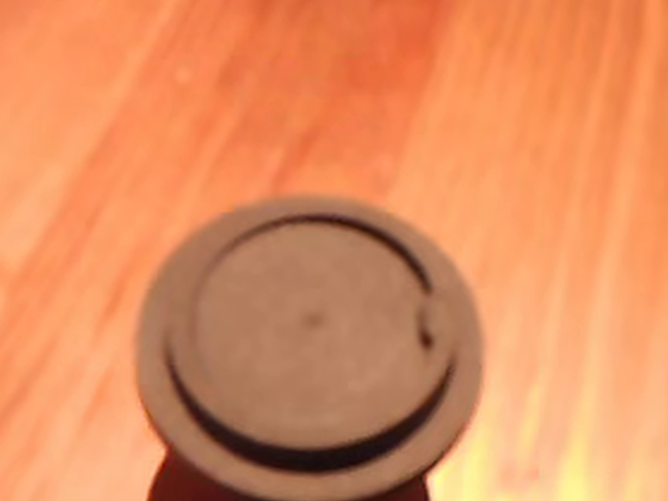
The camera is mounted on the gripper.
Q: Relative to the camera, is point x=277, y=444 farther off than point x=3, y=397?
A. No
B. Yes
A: A.
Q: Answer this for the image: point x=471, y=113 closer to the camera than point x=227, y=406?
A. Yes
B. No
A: B.
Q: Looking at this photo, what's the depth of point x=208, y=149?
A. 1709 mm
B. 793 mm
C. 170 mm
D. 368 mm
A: C.
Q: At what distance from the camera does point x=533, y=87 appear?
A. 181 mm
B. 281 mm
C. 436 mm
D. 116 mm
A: A.
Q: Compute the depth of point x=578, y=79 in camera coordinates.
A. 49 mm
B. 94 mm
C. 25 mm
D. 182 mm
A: D.
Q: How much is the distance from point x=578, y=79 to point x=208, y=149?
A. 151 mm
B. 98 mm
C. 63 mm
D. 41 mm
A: C.
